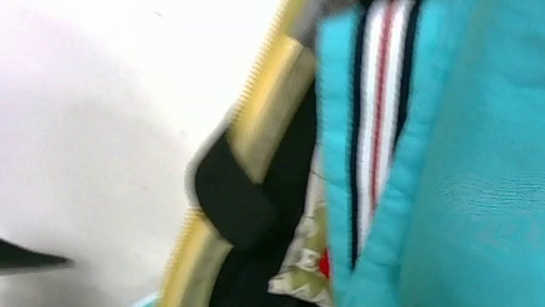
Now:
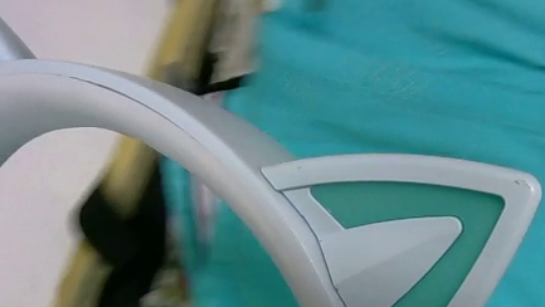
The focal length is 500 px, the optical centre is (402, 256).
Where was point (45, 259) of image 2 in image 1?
[167, 201]
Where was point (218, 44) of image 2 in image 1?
out of view
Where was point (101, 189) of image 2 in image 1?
[228, 137]
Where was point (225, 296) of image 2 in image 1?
out of view
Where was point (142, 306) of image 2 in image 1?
[269, 293]
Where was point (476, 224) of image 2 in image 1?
out of view
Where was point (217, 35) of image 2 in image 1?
out of view
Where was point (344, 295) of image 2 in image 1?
moved
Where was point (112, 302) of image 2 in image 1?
[232, 287]
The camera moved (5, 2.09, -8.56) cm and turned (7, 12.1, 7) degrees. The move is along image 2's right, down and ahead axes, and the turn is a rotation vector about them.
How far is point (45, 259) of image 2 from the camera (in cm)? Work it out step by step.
Match in image 1: (167, 201)
Lens distortion: too large to triangulate
Depth by eye ≈ 35.8 cm
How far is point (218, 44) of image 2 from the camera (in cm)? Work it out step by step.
Match in image 1: out of view, so can't triangulate
Depth by eye ≈ 26.4 cm
